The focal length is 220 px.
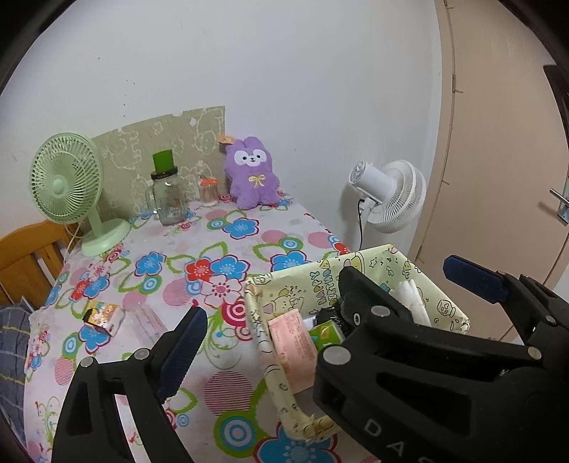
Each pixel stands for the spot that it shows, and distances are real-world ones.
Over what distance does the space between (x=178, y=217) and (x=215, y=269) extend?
22.6 centimetres

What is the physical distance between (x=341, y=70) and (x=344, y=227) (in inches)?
26.36

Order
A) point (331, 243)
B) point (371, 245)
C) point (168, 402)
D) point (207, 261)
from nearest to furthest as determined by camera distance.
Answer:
point (168, 402) < point (207, 261) < point (331, 243) < point (371, 245)

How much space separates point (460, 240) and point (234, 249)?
109.7 centimetres

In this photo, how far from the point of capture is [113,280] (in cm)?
33.8

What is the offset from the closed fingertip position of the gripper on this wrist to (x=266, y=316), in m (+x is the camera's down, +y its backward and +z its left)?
(0.043, -0.114, 0.023)

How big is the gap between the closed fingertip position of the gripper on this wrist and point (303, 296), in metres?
0.118

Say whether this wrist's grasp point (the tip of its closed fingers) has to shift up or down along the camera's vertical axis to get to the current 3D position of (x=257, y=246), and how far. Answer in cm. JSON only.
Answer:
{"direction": "up", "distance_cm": 4.0}

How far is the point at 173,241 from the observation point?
1.462 feet

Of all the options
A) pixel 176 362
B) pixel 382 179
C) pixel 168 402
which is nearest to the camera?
pixel 176 362

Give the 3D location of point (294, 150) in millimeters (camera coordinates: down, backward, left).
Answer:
(-331, -685, -26)

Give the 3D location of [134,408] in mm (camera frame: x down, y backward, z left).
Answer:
(50, -42, 48)

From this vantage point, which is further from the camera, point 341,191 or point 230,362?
point 341,191

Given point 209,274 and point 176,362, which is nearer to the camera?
point 176,362

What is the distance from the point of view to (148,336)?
0.251m

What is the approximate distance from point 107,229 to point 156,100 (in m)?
0.385

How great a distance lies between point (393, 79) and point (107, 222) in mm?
1183

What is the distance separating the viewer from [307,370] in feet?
0.609

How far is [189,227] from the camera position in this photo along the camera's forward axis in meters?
0.495

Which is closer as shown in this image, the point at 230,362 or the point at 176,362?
the point at 176,362

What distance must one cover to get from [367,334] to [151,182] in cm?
68.8

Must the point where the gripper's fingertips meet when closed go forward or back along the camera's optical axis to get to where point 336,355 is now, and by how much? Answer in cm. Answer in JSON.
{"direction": "back", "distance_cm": 7.5}

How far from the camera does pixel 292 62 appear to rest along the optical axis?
50.2 cm

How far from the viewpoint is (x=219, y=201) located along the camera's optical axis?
620mm

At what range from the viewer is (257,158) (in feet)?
1.830

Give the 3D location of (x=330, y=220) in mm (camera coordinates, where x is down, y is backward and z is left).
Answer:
(-122, -914, -187)

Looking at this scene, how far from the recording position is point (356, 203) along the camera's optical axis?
923mm
